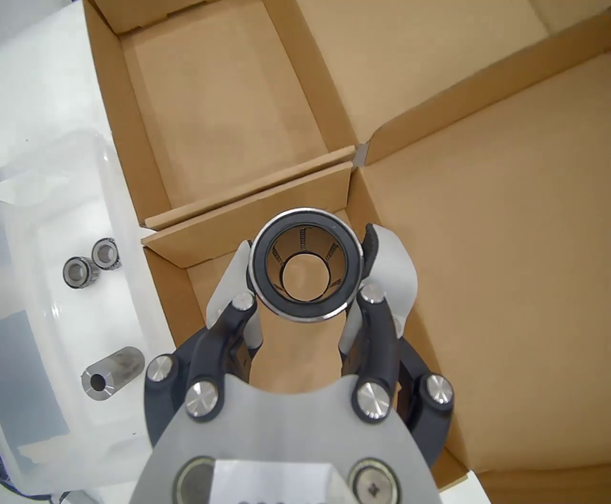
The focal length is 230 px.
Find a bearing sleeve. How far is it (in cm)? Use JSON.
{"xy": [267, 291], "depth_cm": 9.5}
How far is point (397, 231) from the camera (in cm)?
19.1
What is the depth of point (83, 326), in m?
0.264
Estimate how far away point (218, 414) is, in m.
0.055
